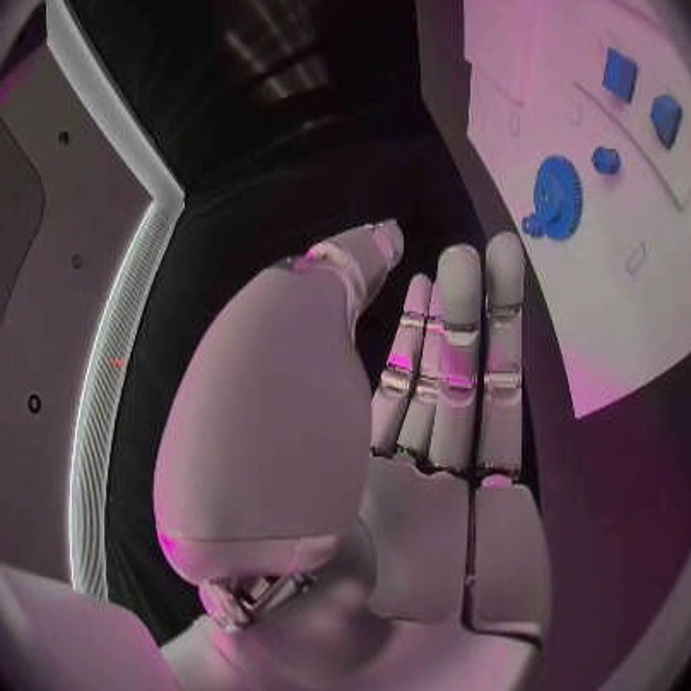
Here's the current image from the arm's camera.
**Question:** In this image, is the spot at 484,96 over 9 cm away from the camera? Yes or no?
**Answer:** Yes.

